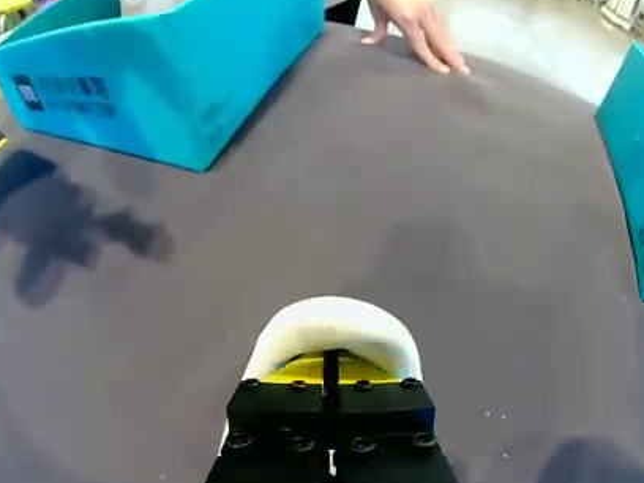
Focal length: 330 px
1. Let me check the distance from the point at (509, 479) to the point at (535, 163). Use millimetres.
About 278 mm
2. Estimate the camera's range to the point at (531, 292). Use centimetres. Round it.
About 21 cm
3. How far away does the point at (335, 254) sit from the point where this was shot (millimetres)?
About 223 mm
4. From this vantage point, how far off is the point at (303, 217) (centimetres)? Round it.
About 24 cm
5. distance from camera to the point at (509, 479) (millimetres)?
About 142 mm
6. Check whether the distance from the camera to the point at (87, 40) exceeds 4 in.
Yep
